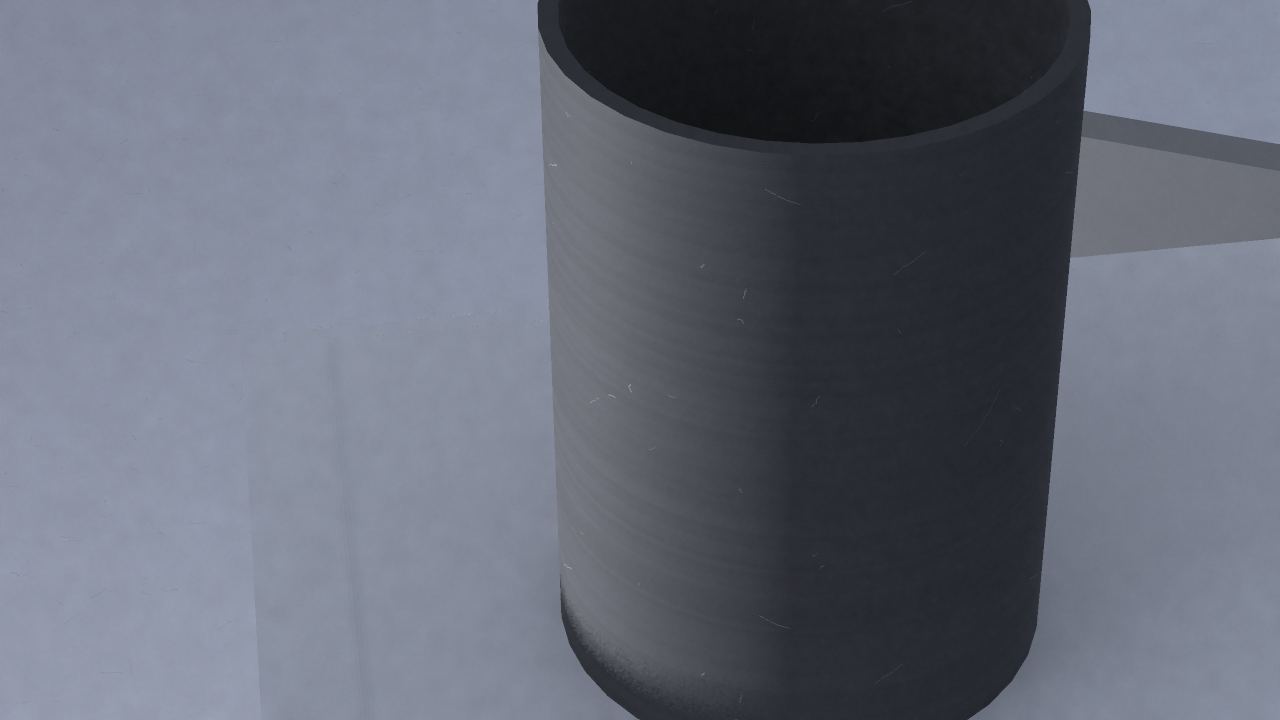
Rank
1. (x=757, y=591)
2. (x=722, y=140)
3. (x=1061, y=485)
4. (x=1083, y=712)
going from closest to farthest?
(x=722, y=140) → (x=757, y=591) → (x=1083, y=712) → (x=1061, y=485)

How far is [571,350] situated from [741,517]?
3.6cm

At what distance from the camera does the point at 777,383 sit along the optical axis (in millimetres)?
408

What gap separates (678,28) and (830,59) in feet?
0.087

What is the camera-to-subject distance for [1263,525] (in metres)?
0.497

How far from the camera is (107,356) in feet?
8.364

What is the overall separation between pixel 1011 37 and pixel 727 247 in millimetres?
72

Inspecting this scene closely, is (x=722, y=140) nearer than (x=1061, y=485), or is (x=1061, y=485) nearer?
(x=722, y=140)

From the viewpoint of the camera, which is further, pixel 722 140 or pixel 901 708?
pixel 901 708

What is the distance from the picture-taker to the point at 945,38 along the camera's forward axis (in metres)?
0.453

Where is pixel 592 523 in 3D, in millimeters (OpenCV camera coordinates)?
(-7, 25, 447)

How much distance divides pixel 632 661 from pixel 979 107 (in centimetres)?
10.3

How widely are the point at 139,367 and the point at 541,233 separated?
0.403 meters

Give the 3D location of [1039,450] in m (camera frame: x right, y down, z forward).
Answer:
(0.061, 0.014, 0.442)

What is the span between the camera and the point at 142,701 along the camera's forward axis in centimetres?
219.2

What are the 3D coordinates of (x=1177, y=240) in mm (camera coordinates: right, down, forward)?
(221, -49, 1187)

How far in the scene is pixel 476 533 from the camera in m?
0.498

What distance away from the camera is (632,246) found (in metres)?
0.406

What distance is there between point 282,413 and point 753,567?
128 millimetres

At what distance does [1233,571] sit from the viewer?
48.7 cm

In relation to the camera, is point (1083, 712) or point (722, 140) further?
point (1083, 712)

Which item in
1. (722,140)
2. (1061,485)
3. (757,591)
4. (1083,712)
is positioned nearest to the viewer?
(722,140)

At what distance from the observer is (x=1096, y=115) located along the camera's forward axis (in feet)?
3.896
